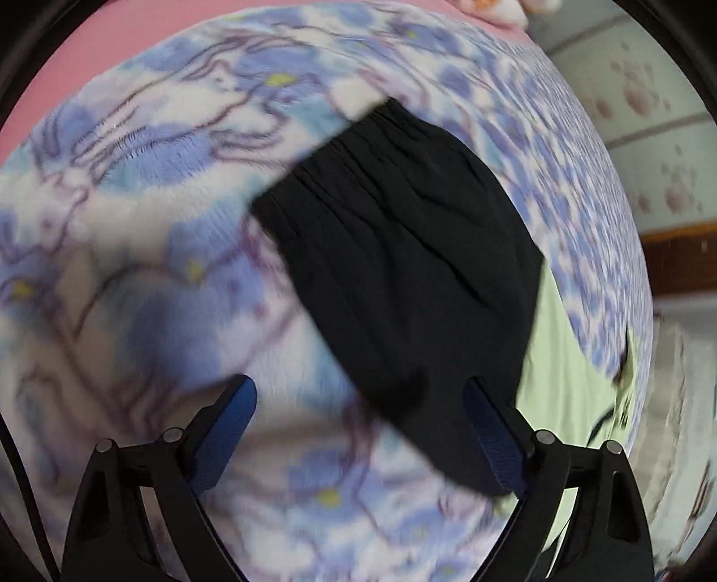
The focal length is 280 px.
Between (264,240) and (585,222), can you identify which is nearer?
(264,240)

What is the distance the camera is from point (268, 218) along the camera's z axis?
0.09m

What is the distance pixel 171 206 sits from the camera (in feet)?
0.26

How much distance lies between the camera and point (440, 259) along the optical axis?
0.13 metres

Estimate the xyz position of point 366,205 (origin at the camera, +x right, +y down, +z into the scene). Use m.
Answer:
(0.004, -0.041, 0.110)

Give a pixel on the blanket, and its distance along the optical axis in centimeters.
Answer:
(134, 223), 7.3 centimeters

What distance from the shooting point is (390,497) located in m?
0.11

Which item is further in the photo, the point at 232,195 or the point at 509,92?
the point at 509,92

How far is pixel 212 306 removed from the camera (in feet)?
0.28

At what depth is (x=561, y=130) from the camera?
0.33 meters

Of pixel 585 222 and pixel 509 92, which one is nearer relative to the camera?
pixel 509 92

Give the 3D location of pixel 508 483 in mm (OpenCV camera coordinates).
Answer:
(47, 55, 61)

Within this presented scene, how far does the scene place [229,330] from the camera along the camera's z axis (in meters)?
0.09

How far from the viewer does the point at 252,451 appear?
0.293 ft

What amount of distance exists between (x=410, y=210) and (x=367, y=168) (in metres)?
0.03

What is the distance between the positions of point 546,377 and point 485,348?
0.10 m

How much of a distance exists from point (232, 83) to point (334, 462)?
17.7 cm

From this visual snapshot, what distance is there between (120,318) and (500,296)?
18.3 centimetres
